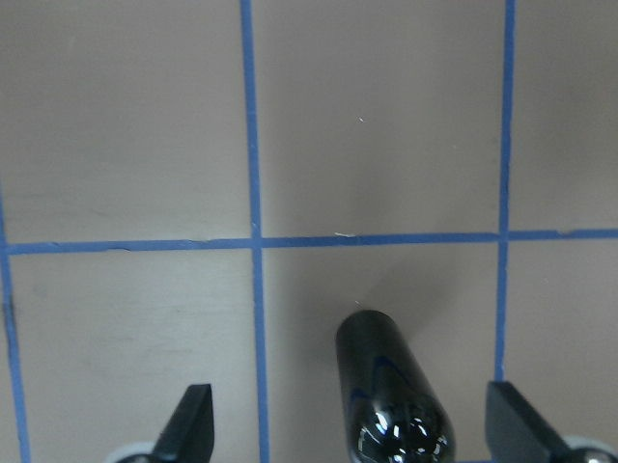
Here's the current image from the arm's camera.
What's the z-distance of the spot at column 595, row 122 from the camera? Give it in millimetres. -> around 427 mm
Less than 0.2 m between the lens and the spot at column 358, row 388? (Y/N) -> N
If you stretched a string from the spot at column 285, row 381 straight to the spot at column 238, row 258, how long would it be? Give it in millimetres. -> around 133 mm
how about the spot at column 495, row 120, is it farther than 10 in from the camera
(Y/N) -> Y
